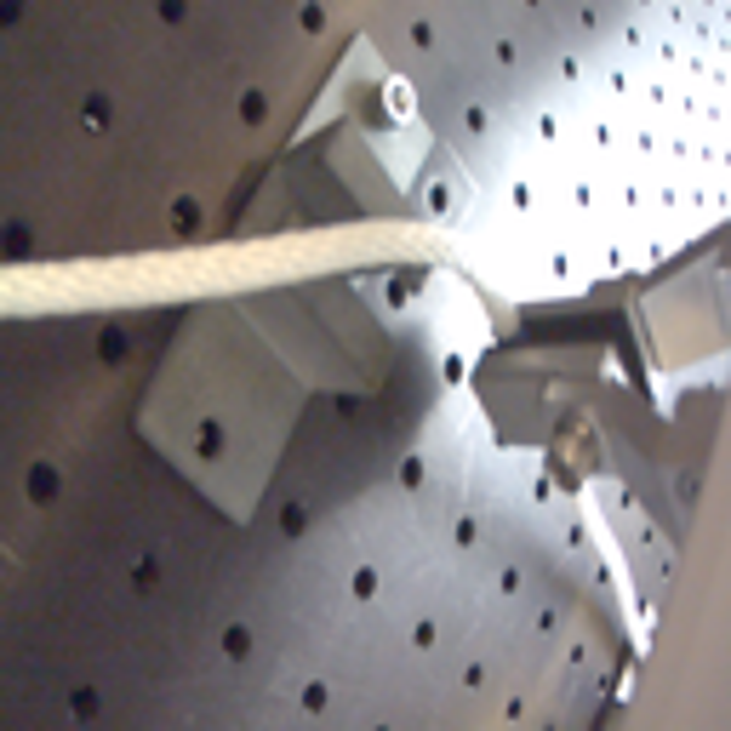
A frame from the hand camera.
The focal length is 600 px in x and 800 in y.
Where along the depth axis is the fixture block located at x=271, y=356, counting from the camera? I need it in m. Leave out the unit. 0.124
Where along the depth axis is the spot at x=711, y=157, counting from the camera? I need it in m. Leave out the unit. 0.268
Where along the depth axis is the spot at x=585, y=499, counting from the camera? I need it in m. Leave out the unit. 0.188
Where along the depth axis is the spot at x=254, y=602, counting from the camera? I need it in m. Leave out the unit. 0.126
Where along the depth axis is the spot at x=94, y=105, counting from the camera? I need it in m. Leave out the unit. 0.108
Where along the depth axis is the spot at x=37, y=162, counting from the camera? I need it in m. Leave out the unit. 0.097
